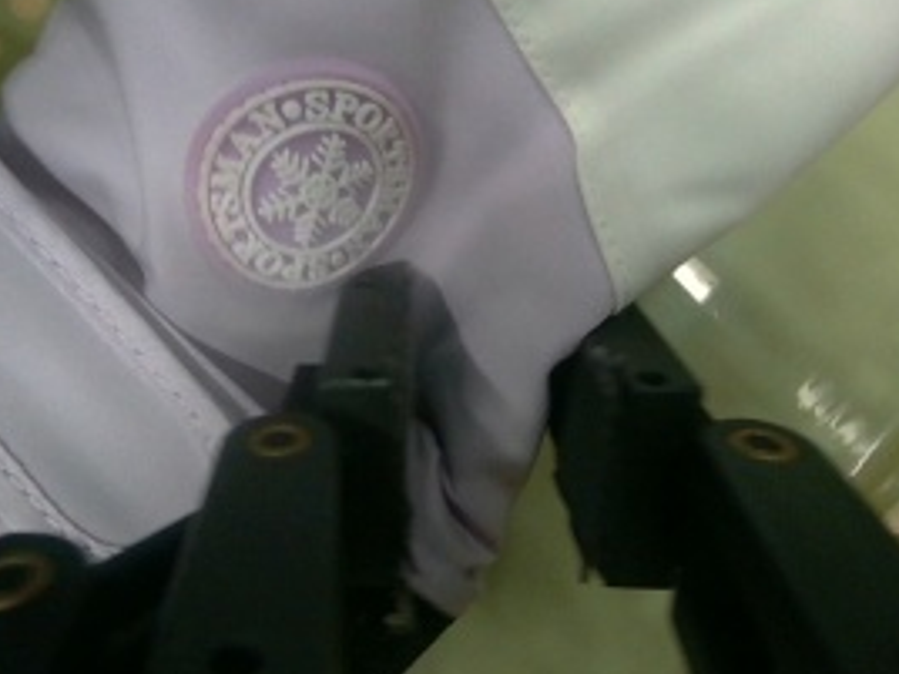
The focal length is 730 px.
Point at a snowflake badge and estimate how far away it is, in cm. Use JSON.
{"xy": [303, 169], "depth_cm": 8.3}
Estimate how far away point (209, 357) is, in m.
0.09
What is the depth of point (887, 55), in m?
0.08
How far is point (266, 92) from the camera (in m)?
0.08
